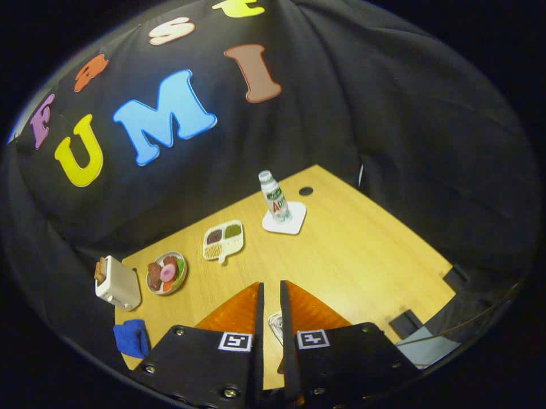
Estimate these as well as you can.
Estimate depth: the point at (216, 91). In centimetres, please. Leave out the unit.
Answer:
54.6
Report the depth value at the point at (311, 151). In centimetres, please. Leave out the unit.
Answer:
83.4
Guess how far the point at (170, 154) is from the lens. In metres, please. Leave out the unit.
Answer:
0.614
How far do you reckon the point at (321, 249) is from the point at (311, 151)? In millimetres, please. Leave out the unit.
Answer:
550
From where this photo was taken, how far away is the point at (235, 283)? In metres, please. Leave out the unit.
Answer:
0.486
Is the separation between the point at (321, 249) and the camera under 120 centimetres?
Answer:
yes
